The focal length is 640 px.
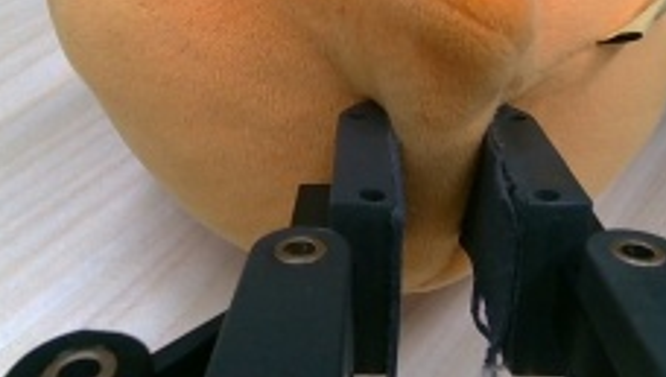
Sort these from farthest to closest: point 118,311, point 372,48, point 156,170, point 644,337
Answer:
point 118,311, point 156,170, point 372,48, point 644,337

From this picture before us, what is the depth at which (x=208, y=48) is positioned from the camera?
9.9cm

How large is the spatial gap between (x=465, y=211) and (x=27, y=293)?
0.117 meters

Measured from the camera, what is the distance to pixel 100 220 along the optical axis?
0.583 ft

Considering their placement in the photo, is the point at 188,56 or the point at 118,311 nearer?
the point at 188,56

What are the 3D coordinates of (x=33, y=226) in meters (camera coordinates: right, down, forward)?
(-0.079, 0.010, 0.176)

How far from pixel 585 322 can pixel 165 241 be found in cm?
12.5

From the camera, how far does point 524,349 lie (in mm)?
81

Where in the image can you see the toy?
[343, 4]

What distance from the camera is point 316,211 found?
0.291ft

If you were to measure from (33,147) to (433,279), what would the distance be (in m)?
0.133

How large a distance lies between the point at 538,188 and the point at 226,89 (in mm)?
51

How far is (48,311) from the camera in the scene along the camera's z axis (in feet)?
0.532

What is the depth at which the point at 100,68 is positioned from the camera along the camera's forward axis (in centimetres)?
11.3

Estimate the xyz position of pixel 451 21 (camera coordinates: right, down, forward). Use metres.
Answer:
(0.015, -0.021, 0.079)

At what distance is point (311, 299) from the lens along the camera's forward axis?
6.4 centimetres

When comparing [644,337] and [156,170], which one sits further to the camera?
[156,170]

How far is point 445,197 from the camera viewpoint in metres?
0.097
